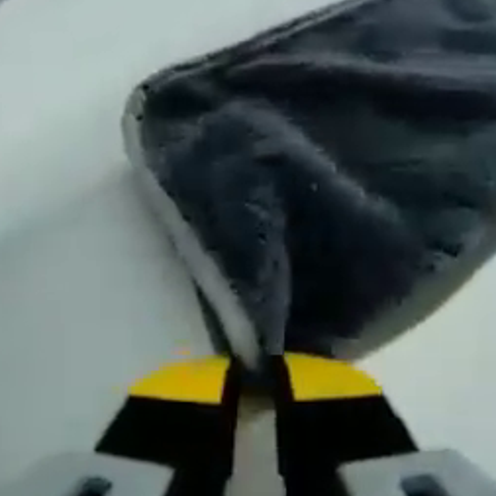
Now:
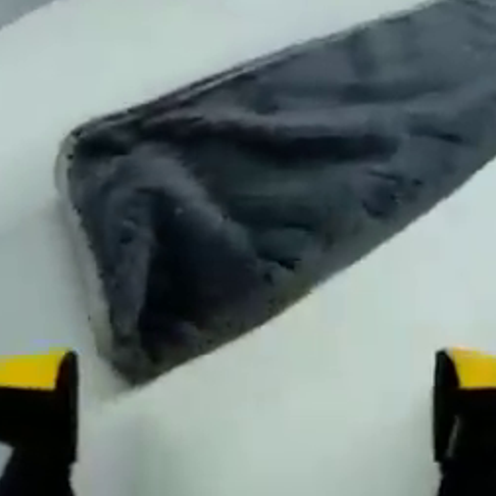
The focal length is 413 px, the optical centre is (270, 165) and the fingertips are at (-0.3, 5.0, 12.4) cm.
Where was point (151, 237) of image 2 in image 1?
[284, 224]
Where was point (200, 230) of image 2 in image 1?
[344, 211]
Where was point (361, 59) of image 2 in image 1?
[466, 5]
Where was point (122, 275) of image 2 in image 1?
[266, 283]
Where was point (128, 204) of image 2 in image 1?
[245, 182]
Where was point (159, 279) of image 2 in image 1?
[303, 279]
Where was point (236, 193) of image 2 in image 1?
[373, 161]
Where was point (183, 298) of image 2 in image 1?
[334, 299]
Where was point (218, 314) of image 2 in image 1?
[375, 314]
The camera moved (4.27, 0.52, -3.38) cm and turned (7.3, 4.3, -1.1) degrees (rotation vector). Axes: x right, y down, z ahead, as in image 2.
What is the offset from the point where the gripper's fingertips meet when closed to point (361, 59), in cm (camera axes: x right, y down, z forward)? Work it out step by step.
In image 1: (466, 5)
Lens distortion: too large to triangulate
Depth ≈ 27.0 cm
Right of the camera ≈ 6.3 cm
Down from the camera ≈ -7.2 cm
Offset = (right, down, depth) - fingertips = (6.3, -7.2, 27.0) - (-0.3, 5.0, 12.4) = (6.6, -12.2, 14.6) cm
Between the fingers? no
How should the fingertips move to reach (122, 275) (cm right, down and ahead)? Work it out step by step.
In image 1: (266, 283)
Lens distortion: too large to triangulate
Depth ≈ 14.5 cm
Right of the camera ≈ -5.6 cm
Down from the camera ≈ 4.2 cm
Offset = (right, down, depth) - fingertips = (-5.6, 4.2, 14.5) - (-0.3, 5.0, 12.4) = (-5.3, -0.8, 2.1) cm
Between the fingers? no
